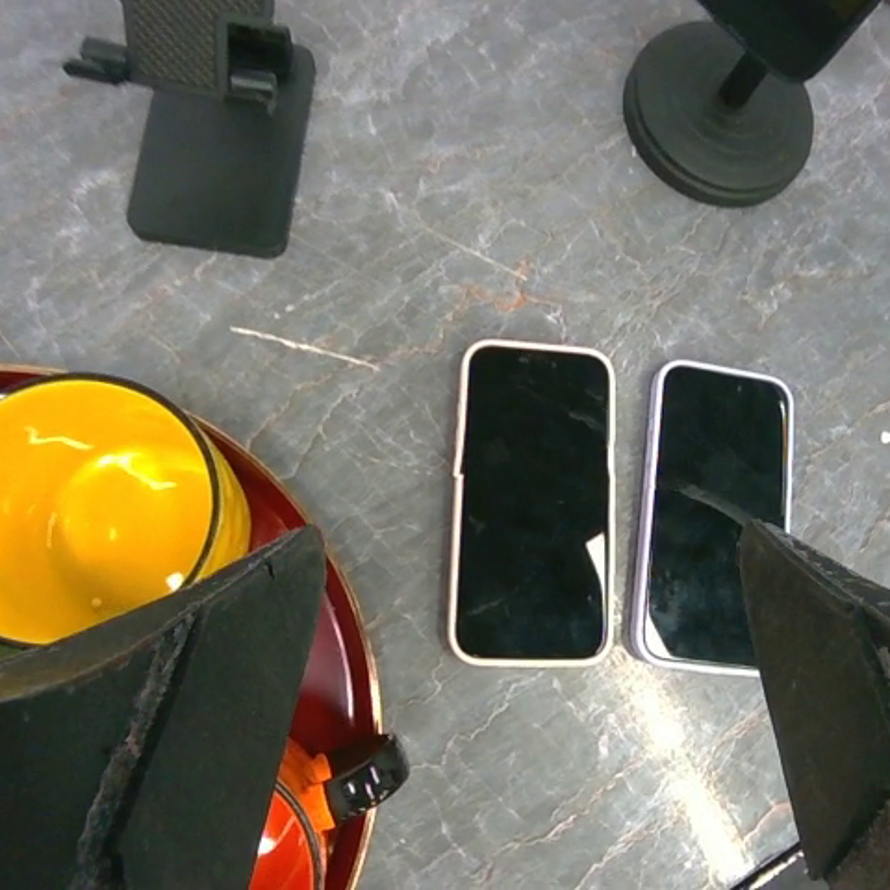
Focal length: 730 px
If the phone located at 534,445 were picked up and set down at the small black folding stand located at 720,128, it would have traveled across the image to the right.
The way the phone must go, vertically in the frame, to land at the small black folding stand located at 720,128 is up.
